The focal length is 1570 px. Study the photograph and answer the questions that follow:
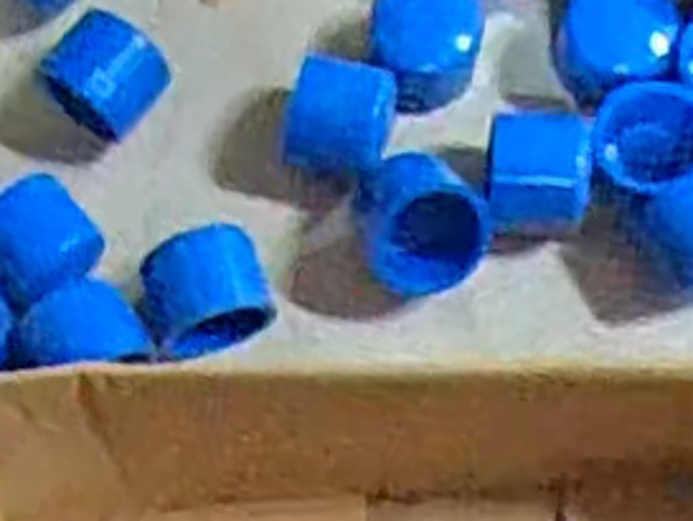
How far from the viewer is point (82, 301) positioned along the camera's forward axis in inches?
19.49

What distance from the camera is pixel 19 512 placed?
449mm

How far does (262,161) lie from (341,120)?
0.147 feet

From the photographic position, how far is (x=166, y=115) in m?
0.533

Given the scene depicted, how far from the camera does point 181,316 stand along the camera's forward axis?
48.5 cm

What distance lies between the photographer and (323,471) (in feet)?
1.546

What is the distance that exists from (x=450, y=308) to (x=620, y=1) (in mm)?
118

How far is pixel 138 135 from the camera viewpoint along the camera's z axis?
1.735ft

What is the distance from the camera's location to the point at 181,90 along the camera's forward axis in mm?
535

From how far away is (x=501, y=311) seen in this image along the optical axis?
51.2 cm

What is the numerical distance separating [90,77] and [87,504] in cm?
13.8

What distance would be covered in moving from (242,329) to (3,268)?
78 millimetres

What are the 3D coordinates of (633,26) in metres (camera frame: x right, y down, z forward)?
(0.095, -0.078, 0.526)

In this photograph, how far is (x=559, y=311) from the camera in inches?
20.08

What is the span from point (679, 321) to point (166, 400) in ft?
0.580

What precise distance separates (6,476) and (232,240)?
0.110 meters

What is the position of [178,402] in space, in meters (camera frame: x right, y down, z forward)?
(-0.045, 0.038, 0.418)

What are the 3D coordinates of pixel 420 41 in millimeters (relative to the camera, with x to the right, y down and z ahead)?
(24, -72, 517)
